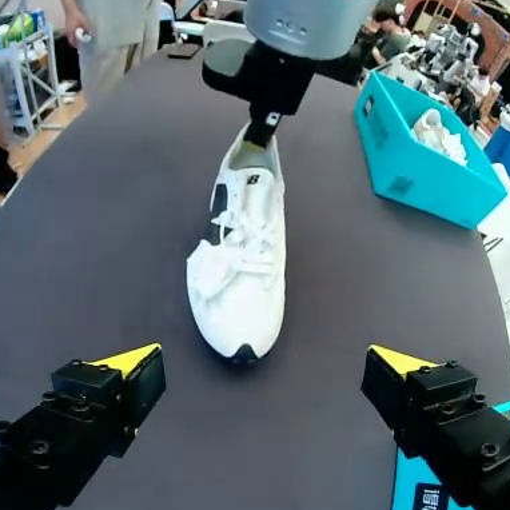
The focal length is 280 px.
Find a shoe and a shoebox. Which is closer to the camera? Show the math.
Shoe: at (236, 266), depth ≈ 27.1 cm
Shoebox: at (411, 174), depth ≈ 45.5 cm
Compare the depths: 27.1 < 45.5
Closer: shoe
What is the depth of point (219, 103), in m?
0.571
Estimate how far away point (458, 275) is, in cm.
45.0
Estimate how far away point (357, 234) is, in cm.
43.9
